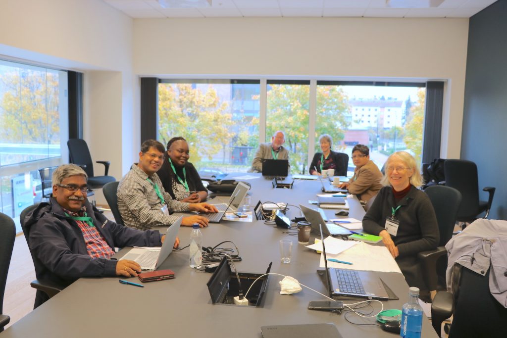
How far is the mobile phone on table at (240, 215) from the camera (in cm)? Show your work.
Opposite edges: (233, 214), (248, 215)
Real size ≈ 12.0 cm
Apparent size = √((248 − 233)² + (215 − 214)²) = 15 px
Focal length ≈ 420 px
Depth = focal length × real size ÷ apparent size = 420 × 12.0 ÷ 15 = 336.0 cm
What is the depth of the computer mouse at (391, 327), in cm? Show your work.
Opposite edges: (380, 325), (400, 327)
Real size ≈ 7.8 cm
Apparent size = √((400 − 380)² + (327 − 325)²) = 20 px
Depth = focal length × real size ÷ apparent size = 420 × 7.8 ÷ 20 = 163.8 cm
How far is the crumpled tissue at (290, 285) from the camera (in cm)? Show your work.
Opposite edges: (280, 287), (302, 287)
Real size ≈ 10.2 cm
Apparent size = 302 − 280 = 22 px
Depth = focal length × real size ÷ apparent size = 420 × 10.2 ÷ 22 = 194.7 cm
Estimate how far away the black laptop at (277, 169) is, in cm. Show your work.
Opposite edges: (261, 168), (288, 168)
Real size ≈ 38.2 cm
Apparent size = 288 − 261 = 27 px
Depth = focal length × real size ÷ apparent size = 420 × 38.2 ÷ 27 = 594.2 cm
